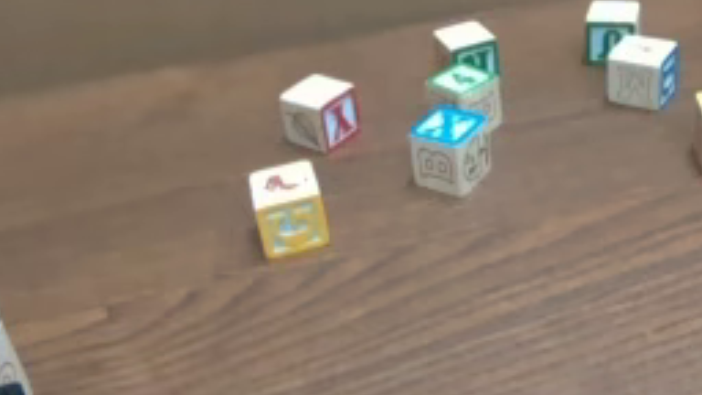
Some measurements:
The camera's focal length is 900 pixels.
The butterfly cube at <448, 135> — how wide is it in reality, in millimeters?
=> I'd put it at 38 millimeters.
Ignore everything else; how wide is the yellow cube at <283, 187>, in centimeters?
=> Roughly 3.1 centimeters.
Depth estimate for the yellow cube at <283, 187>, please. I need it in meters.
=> 0.410 meters, roughly.
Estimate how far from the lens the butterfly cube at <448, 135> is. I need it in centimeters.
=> Approximately 43.5 centimeters.
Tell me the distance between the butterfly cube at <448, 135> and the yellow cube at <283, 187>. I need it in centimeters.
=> 8.3 centimeters
